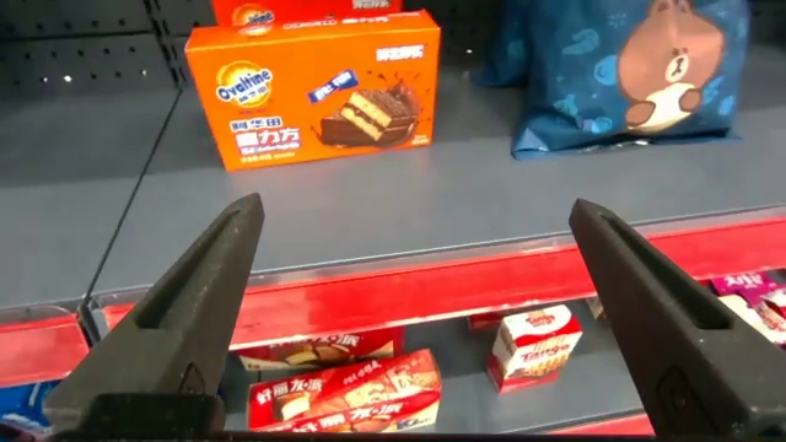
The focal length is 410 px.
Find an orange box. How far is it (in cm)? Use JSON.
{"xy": [317, 87], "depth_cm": 30.0}
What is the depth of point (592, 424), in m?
0.562
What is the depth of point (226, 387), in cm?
59.5
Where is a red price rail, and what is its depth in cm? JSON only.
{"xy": [42, 338], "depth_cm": 23.6}
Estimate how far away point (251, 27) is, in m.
0.282
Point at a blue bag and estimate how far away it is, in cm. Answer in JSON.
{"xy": [636, 60], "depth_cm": 29.5}
